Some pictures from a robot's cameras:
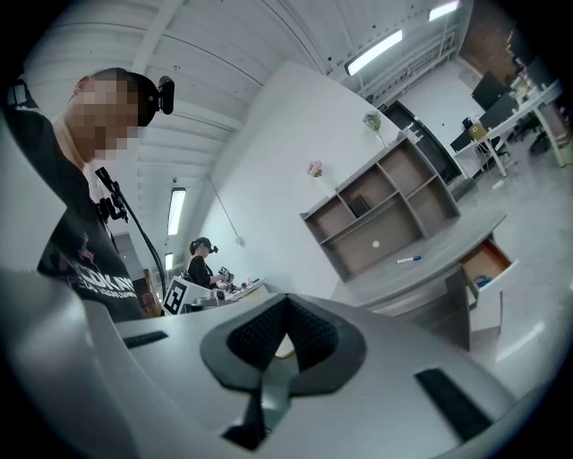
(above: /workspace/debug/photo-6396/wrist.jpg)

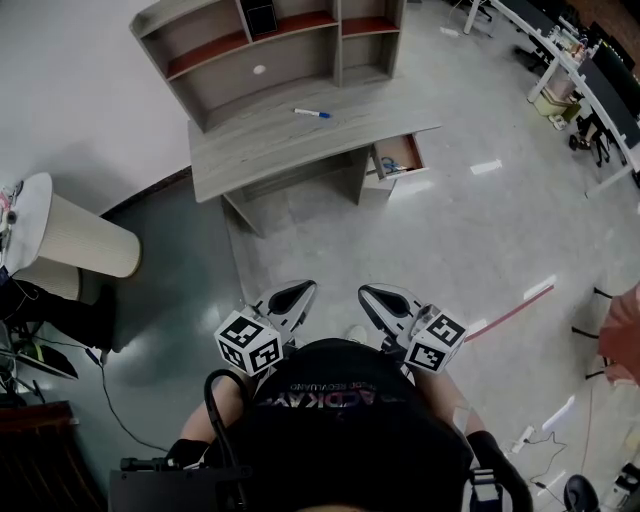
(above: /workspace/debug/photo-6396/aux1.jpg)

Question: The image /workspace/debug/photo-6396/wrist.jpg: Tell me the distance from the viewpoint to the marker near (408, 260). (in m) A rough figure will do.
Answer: 0.5

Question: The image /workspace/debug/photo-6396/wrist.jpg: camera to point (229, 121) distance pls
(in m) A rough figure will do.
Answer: 1.2

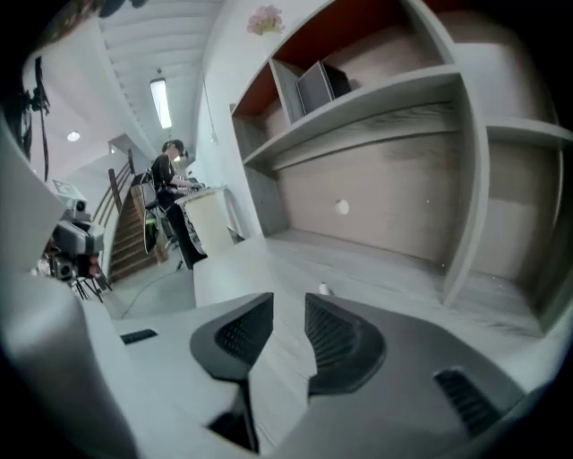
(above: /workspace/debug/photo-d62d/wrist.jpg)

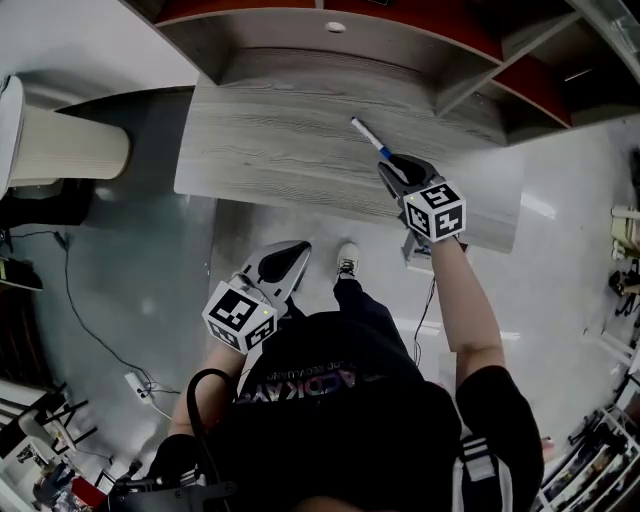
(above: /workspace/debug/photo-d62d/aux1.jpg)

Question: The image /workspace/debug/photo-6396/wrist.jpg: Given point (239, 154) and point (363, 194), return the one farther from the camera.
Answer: point (239, 154)

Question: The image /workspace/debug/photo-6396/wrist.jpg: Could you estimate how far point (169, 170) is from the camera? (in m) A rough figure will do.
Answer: 1.4

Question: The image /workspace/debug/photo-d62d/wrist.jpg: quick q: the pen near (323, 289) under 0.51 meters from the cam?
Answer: yes

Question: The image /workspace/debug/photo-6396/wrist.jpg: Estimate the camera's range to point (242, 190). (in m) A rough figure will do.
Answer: 1.5

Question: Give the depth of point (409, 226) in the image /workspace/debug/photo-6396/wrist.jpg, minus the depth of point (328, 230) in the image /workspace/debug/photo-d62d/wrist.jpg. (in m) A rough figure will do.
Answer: 0.2

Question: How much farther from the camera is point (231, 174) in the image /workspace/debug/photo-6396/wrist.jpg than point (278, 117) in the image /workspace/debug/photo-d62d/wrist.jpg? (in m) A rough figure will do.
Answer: 1.2

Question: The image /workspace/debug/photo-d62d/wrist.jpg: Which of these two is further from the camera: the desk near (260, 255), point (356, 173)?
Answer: desk near (260, 255)

